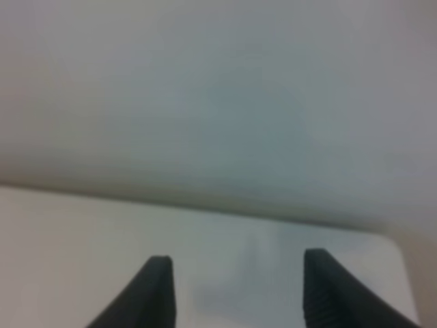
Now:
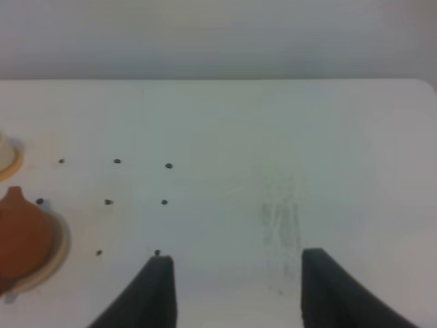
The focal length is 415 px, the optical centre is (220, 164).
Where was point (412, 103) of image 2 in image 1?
[371, 273]
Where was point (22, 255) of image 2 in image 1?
out of view
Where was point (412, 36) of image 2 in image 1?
[383, 186]
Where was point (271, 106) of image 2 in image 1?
[200, 259]
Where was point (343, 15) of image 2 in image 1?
[305, 157]
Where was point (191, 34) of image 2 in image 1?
[104, 144]
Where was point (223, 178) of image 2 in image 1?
out of view
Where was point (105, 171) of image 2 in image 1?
out of view
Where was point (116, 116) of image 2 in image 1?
out of view
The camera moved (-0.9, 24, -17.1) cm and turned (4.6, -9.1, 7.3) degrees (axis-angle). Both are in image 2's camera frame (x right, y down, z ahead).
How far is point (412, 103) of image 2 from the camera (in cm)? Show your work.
In image 1: (371, 273)
Lens distortion: small
Corrected for the turn = (371, 273) rotated by (-4.6, 9.1, -7.3) degrees = (472, 293)
Shift in y = 293 - 103 = 190 px
Pixels from centre = 293 - 164 = 129 px
Depth = (focal length × move down - pixels from centre × move ahead) / shift = (415 × 24 - 129 × (-17.1)) / 190 = (9960 - (-2205.9)) / 190 = 12165.9 / 190 = 64.0 cm
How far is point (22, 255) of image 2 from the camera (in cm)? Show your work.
In image 1: out of view, so can't triangulate
Estimated depth ≈ 42.1 cm
